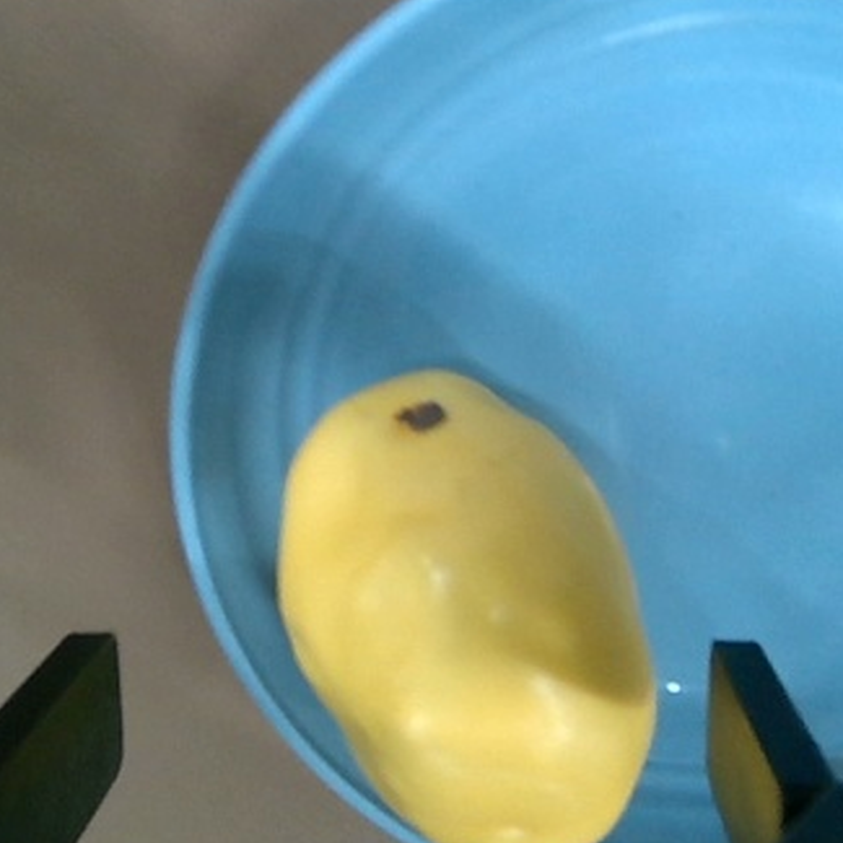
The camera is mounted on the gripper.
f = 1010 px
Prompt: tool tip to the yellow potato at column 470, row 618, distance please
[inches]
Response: 1.1

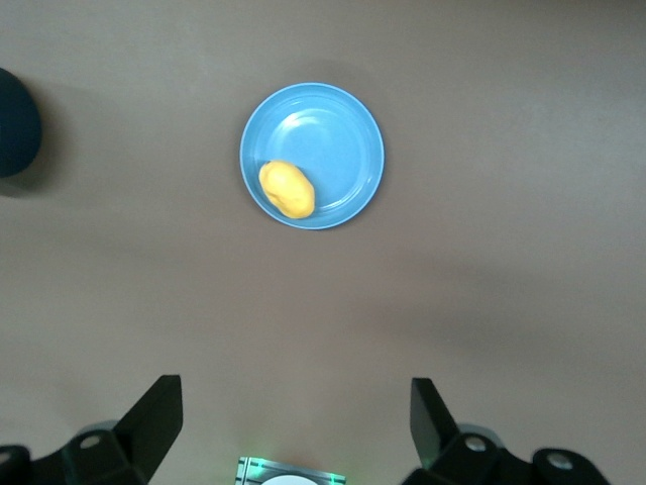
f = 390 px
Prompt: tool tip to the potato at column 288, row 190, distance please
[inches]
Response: 14.9

